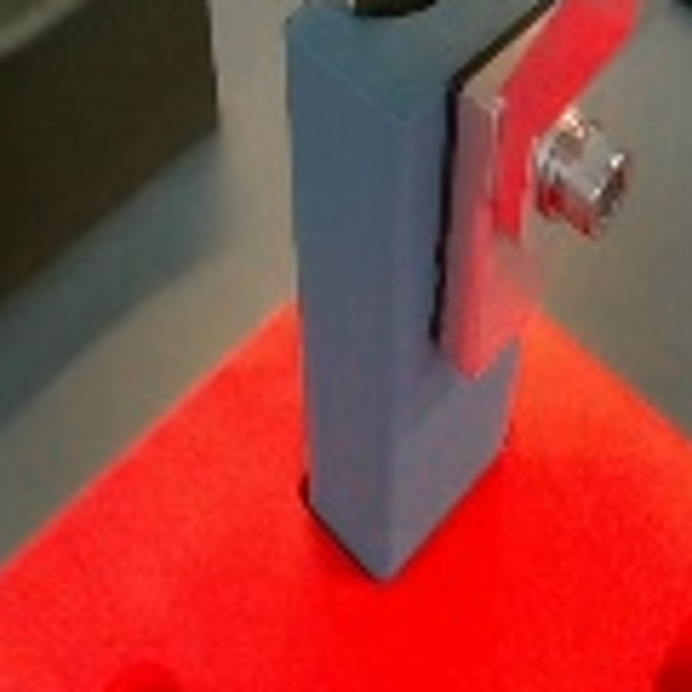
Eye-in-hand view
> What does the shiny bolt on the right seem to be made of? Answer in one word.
Metal
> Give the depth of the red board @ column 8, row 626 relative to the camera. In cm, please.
16.9
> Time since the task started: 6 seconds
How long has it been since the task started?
6 seconds
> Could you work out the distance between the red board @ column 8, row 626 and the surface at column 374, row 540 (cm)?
7.1
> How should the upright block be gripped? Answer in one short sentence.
Grip it firmly on two opposite flat sides, keeping clear of the bolt and plate.
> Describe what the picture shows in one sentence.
A blue-grey rectangular block stands upright on a bright red surface, with a metal plate and a shiny bolt at its side and a dark object in the background.
